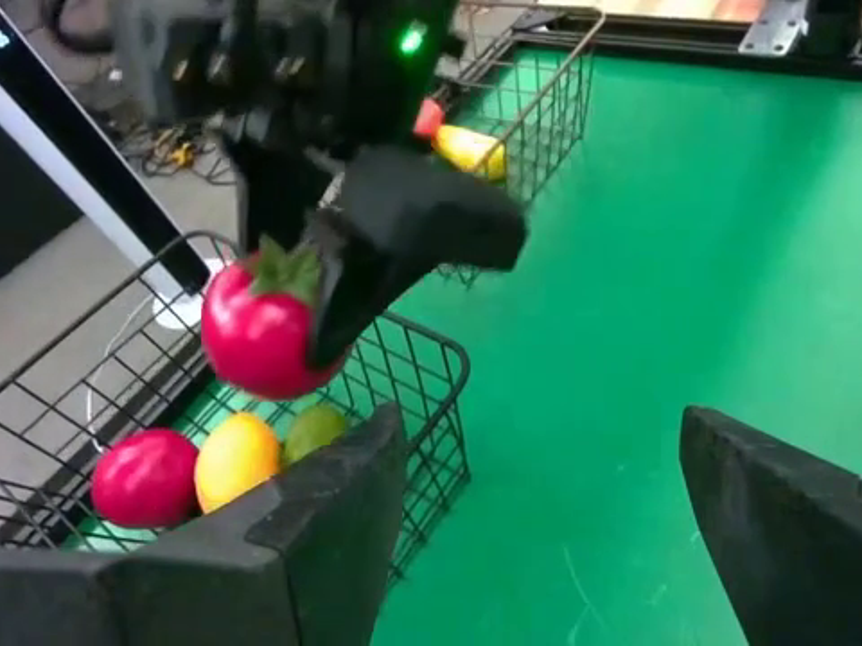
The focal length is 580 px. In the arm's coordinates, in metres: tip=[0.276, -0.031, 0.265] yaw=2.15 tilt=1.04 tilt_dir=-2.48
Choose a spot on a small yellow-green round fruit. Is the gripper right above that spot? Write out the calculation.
Small yellow-green round fruit: pixel (239, 458)
Where the gripper would land: below the picture
Gap right in the picture ≈ -0.214 m
Gap up in the picture ≈ 0.124 m
Picture right, in the arm's axes = (cos(yaw), sin(yaw)) = (cos(2.15), sin(2.15)) = (-0.547, 0.837)
Picture up, in the arm's axes = (-sin(yaw), cos(yaw)) = (-0.837, -0.547)
Move = gap right × picture right + gap up × picture up = -0.214 × (-0.547, 0.837) + 0.124 × (-0.837, -0.547) = (0.013, -0.247) m
New position = tip + move = (0.276, -0.031) + (0.013, -0.247) = (0.289, -0.278) m
Length of the move = √(0.013² + (-0.247)²) = 0.247 m
Lined up (within 0.02 m)? 0.247 ≥ 0.02, so no
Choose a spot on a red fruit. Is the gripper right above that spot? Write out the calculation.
Red fruit: pixel (142, 494)
Where the gripper would land: below the picture
Gap right in the picture ≈ -0.282 m
Gap up in the picture ≈ 0.106 m
Picture right, in the arm's axes = (cos(yaw), sin(yaw)) = (cos(2.15), sin(2.15)) = (-0.547, 0.837)
Picture up, in the arm's axes = (-sin(yaw), cos(yaw)) = (-0.837, -0.547)
Move = gap right × picture right + gap up × picture up = -0.282 × (-0.547, 0.837) + 0.106 × (-0.837, -0.547) = (0.066, -0.294) m
New position = tip + move = (0.276, -0.031) + (0.066, -0.294) = (0.342, -0.325) m
Length of the move = √(0.066² + (-0.294)²) = 0.301 m
Lined up (within 0.02 m)? 0.301 ≥ 0.02, so no
